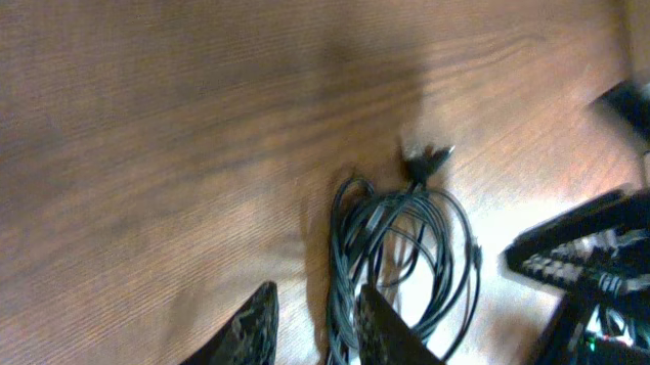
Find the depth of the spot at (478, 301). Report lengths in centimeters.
The camera sees the spot at (478, 301) at a depth of 29.4 centimeters.

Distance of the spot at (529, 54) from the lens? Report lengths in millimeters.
The distance from the camera to the spot at (529, 54) is 363 millimeters.

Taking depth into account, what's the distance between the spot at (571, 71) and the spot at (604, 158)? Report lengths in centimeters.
Measured point to point, the spot at (571, 71) and the spot at (604, 158) are 17.7 centimeters apart.

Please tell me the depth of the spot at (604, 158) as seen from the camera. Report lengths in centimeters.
The distance from the camera to the spot at (604, 158) is 51.9 centimeters.

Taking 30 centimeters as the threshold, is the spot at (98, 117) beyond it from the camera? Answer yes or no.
no

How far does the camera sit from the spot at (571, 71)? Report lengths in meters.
The distance from the camera to the spot at (571, 71) is 0.439 meters.

